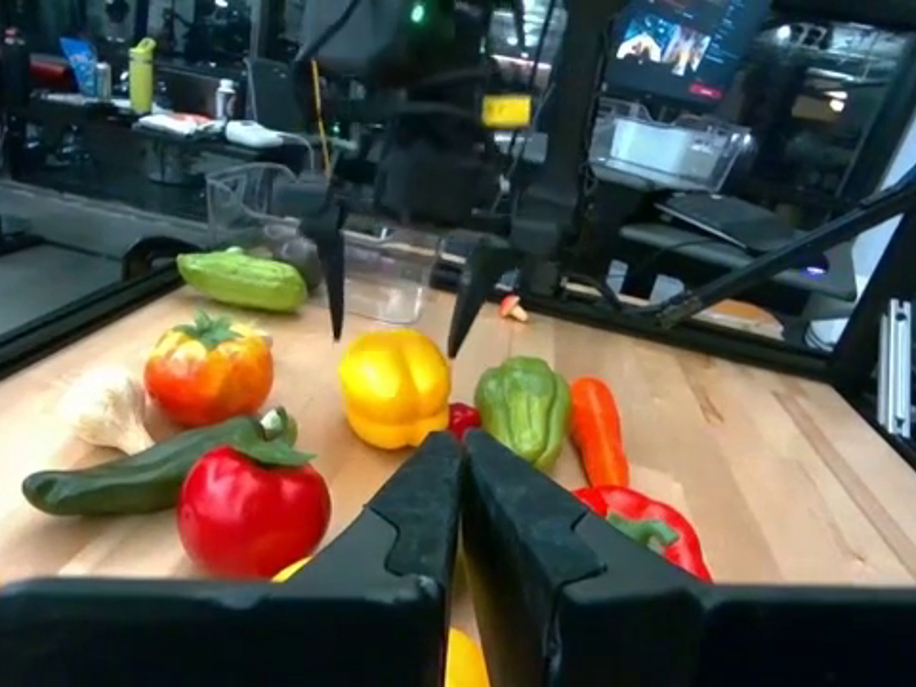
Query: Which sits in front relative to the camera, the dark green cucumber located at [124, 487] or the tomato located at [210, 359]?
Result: The dark green cucumber
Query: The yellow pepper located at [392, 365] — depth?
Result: 16.1 inches
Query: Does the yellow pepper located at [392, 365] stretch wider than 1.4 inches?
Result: Yes
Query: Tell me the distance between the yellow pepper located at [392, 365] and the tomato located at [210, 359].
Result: 4.6 inches
